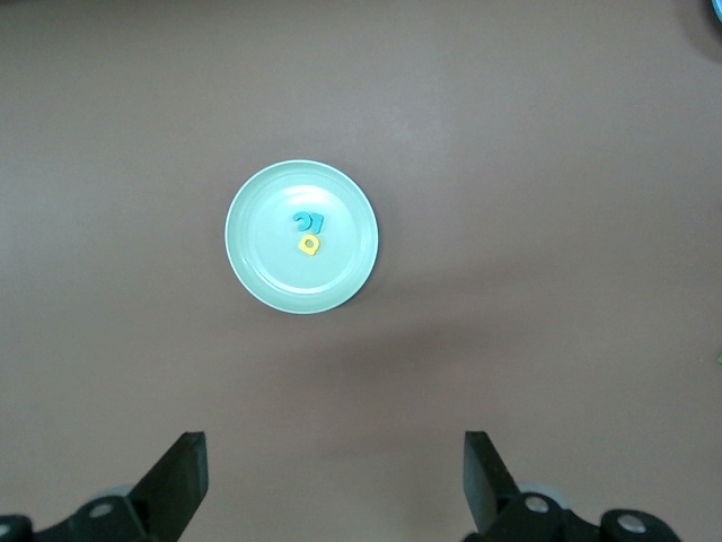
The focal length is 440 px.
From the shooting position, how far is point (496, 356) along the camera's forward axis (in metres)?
0.603

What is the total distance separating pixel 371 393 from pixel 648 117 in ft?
1.665

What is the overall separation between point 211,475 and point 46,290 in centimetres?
35.8

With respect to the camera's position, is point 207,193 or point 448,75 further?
point 207,193

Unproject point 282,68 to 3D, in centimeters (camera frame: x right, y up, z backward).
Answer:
(-10.4, 26.2, -55.0)

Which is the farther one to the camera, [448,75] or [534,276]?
[534,276]

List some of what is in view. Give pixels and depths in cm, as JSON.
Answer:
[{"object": "green plate", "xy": [256, 265], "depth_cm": 58.4}]

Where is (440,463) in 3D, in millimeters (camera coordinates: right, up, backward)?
(111, -273, -635)

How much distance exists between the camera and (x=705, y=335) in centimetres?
58.7

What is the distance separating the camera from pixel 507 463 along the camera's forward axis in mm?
630

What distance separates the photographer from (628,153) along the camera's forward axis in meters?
0.551

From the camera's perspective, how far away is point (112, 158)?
0.578 m

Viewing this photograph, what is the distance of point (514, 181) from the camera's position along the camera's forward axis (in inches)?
22.14

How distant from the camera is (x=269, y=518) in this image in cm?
66.3

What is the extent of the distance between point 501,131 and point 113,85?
50.4 cm

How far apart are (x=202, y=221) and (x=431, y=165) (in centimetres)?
31.3

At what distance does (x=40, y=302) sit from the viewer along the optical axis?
2.027 ft

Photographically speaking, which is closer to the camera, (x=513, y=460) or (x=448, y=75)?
(x=448, y=75)
